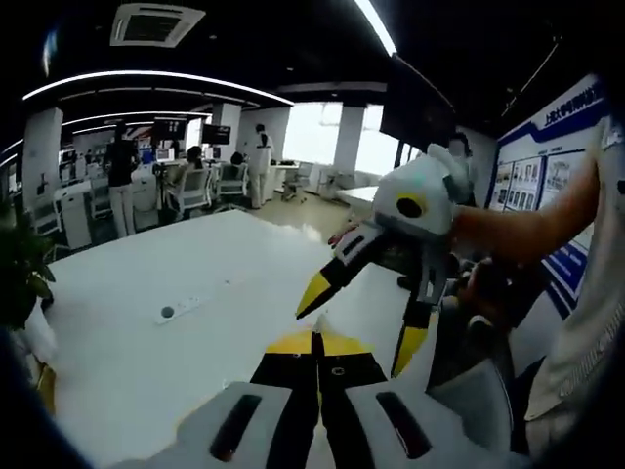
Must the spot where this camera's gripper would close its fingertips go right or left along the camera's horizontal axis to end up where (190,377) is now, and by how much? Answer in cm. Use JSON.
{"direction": "left", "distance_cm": 24.0}

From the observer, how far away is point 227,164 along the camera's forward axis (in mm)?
2778

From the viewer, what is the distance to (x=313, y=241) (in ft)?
3.13

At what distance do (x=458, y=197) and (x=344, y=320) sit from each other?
0.45 m

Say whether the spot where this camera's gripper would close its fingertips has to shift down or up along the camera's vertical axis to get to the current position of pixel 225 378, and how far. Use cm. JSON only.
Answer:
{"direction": "down", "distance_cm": 22.4}

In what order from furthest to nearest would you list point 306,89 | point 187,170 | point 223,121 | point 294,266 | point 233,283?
1. point 223,121
2. point 306,89
3. point 187,170
4. point 294,266
5. point 233,283

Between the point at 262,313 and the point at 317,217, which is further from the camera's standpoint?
the point at 317,217

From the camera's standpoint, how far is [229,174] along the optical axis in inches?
114.09

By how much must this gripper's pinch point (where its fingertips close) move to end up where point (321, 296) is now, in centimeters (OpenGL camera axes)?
(0.7, -0.8, -6.7)

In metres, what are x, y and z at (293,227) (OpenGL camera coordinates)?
(-0.360, 0.120, -3.146)

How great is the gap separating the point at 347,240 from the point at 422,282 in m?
0.09

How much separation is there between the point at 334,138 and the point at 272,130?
6.605ft

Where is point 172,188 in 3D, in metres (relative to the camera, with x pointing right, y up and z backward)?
(-1.883, 0.611, -2.161)

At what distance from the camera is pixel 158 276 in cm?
51.0

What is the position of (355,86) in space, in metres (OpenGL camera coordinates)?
(0.786, 2.997, -3.334)

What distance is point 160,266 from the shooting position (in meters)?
0.56

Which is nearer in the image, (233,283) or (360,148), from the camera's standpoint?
(233,283)

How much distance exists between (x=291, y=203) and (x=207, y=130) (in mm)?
2340

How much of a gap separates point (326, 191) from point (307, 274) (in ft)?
14.64

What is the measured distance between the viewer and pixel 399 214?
6.51 inches

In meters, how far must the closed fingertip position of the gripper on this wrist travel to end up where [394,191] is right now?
0.11

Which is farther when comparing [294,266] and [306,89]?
[306,89]

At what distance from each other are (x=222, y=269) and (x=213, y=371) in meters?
0.38

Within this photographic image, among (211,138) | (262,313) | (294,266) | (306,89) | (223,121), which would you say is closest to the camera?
(262,313)

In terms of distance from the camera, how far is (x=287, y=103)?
498.0 centimetres

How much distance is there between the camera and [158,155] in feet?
7.64

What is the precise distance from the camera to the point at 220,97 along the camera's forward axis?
14.747ft
